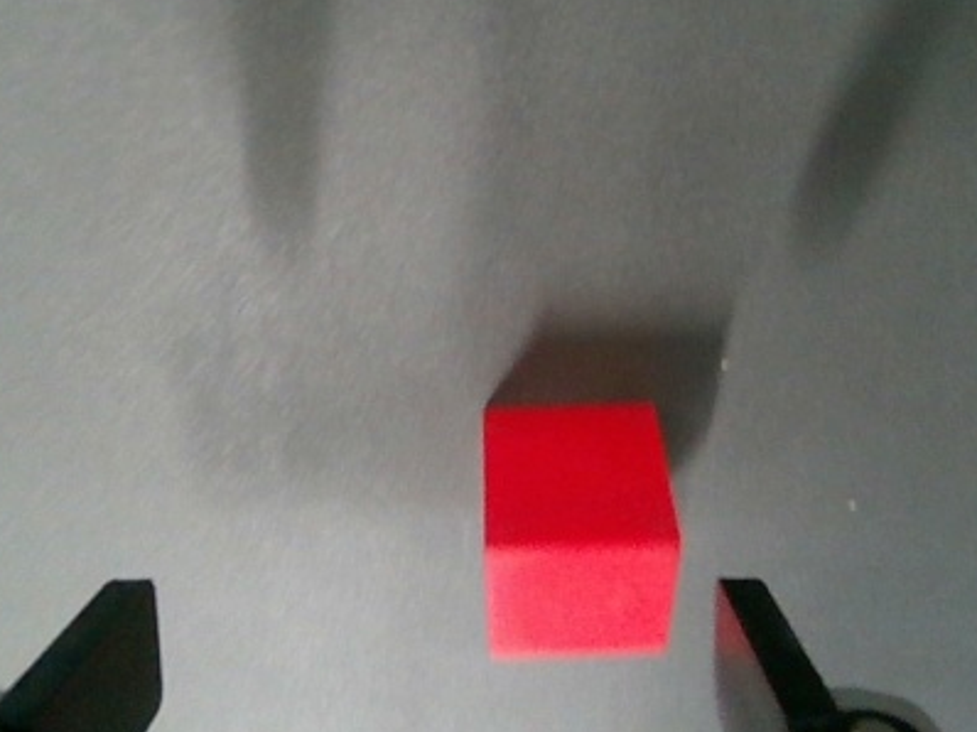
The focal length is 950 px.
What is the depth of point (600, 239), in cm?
17.1
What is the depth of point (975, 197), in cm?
16.6
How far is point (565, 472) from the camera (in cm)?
18.1
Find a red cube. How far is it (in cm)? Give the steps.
Position in the image: (585, 529)
Edge pixels: (583, 404), (583, 657)
Span in pixels = 657 − 404 = 253 px
Physical span ≈ 4.9 cm
Depth = focal length × physical span / span in pixels = 950 × 4.9 / 253 = 18.4 cm
